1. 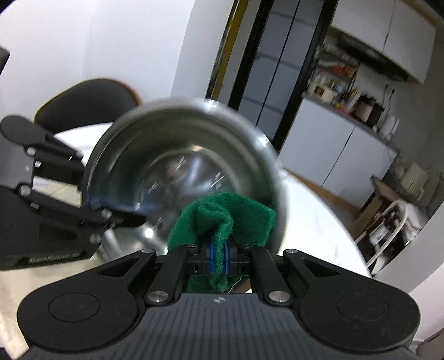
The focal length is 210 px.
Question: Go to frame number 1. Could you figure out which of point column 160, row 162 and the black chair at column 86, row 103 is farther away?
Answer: the black chair at column 86, row 103

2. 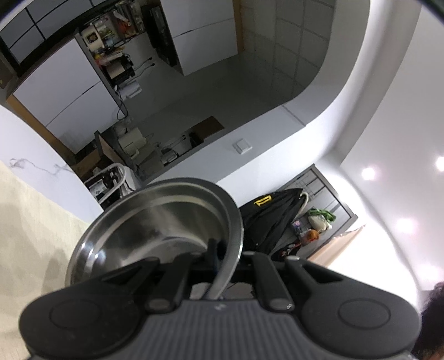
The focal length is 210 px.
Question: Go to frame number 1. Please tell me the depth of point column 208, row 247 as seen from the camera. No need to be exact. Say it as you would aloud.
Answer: ten centimetres

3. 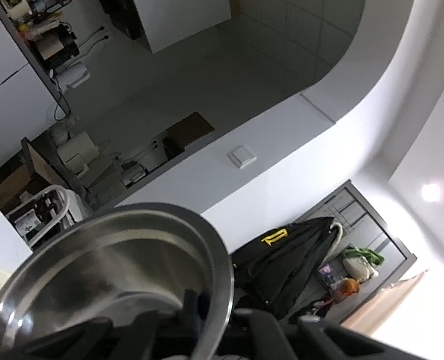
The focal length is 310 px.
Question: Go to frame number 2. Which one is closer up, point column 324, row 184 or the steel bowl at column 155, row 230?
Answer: the steel bowl at column 155, row 230

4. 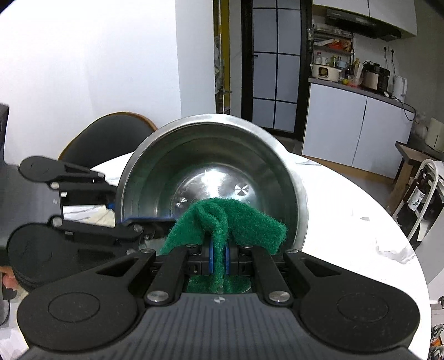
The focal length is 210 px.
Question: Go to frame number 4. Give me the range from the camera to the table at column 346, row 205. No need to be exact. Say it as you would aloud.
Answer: twenty-three centimetres

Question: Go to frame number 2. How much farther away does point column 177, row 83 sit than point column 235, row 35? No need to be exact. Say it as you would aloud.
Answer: fifty-nine centimetres

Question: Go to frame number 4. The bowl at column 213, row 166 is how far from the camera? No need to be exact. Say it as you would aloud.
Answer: eighteen centimetres

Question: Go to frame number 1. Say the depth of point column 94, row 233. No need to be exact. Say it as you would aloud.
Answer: eleven centimetres

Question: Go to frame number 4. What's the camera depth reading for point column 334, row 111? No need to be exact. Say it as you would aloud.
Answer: one hundred forty-two centimetres

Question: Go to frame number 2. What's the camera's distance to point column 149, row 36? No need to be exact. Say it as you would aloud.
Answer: one hundred fifty-five centimetres

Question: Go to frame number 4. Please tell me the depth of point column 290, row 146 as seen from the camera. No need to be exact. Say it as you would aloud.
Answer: two hundred eight centimetres

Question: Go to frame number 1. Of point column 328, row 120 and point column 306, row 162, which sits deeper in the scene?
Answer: point column 306, row 162

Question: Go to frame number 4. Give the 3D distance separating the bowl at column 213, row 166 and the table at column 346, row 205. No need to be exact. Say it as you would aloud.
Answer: eighteen centimetres

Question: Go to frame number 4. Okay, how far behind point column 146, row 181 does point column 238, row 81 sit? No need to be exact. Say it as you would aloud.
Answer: one hundred ninety centimetres

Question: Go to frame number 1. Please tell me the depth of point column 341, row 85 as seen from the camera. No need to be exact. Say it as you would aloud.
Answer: one hundred fifty-six centimetres

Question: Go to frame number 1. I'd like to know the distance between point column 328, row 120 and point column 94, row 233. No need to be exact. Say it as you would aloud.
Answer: one hundred seventy-seven centimetres

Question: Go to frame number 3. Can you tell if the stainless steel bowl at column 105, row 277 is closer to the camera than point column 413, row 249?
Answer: yes

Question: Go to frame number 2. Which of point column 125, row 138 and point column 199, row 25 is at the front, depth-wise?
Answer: point column 199, row 25

